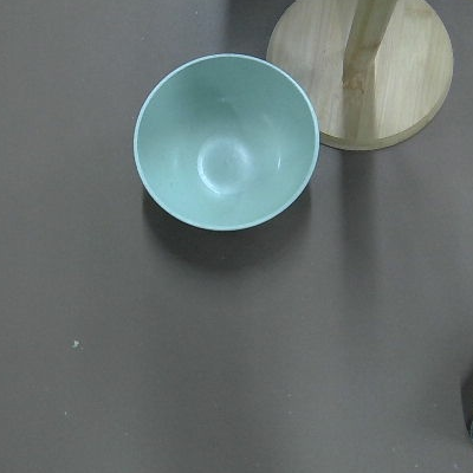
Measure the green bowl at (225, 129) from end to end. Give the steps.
Actual size ≈ 13.4 cm
Opposite edges: (134, 142), (318, 142)
Apparent size = 318 - 134 = 184 px
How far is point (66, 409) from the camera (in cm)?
42.5
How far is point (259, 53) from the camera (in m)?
0.47
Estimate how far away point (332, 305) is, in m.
0.42
